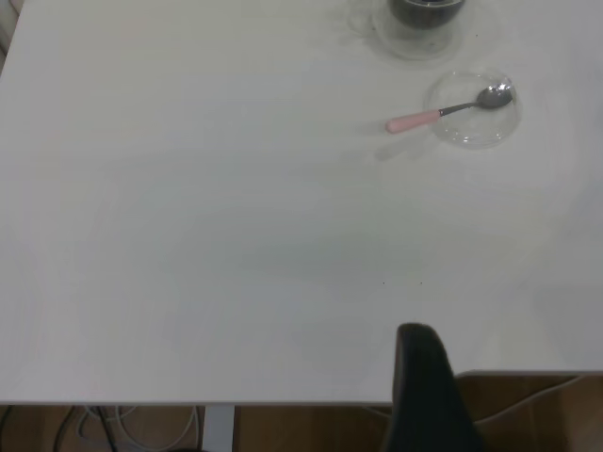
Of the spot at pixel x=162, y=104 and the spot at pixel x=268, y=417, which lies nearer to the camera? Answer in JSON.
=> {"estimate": "spot at pixel x=162, y=104"}
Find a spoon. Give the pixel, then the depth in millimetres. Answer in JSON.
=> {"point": [447, 111], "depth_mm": 555}
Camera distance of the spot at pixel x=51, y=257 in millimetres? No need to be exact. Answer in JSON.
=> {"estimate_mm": 500}
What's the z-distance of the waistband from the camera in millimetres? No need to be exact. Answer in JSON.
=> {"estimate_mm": null}
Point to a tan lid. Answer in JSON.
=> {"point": null}
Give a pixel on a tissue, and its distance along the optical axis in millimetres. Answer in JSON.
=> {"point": null, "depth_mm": null}
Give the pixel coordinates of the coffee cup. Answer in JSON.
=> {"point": [425, 15]}
